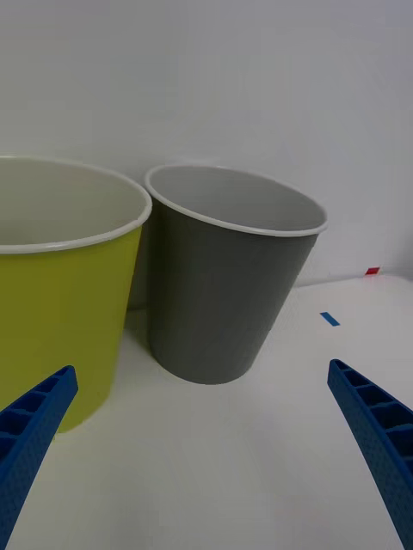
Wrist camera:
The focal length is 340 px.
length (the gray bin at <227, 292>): 28 cm
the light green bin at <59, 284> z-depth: 23 cm
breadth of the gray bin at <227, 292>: 17 cm
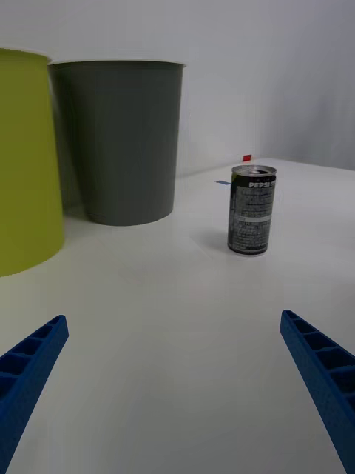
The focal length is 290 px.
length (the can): 11 cm
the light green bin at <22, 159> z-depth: 30 cm
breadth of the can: 5 cm
